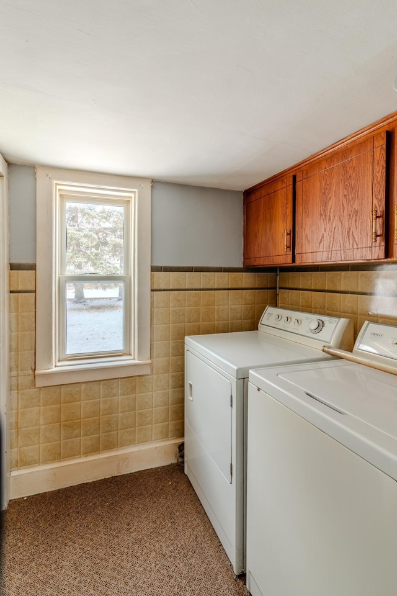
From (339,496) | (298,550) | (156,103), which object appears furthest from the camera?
(156,103)

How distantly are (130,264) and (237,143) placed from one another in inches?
44.1

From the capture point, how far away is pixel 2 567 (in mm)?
1512

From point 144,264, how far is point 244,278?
2.76ft

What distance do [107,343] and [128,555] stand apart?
1.25 m

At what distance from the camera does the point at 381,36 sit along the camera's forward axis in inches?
35.3

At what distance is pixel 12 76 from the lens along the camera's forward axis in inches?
43.3

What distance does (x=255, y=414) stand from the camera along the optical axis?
4.43 feet

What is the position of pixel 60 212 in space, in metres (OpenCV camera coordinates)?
(-0.95, -0.59, 2.12)

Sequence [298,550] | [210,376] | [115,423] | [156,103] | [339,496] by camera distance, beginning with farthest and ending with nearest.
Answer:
1. [115,423]
2. [210,376]
3. [156,103]
4. [298,550]
5. [339,496]

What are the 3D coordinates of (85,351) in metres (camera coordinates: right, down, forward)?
(-0.82, 0.38, 2.22)

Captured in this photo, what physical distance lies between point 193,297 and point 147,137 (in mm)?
1188

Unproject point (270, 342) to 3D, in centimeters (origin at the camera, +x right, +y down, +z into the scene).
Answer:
(48, 30, 205)

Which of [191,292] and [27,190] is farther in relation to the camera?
[191,292]

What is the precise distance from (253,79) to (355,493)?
137 centimetres

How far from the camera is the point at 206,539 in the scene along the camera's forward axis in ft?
5.52

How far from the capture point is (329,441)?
0.95 meters

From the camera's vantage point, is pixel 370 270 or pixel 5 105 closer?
pixel 5 105

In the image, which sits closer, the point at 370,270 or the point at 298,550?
the point at 298,550

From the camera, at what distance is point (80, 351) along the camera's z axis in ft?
7.25

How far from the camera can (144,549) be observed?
1623mm

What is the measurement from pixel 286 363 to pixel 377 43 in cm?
128

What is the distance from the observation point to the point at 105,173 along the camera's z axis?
2.12 metres
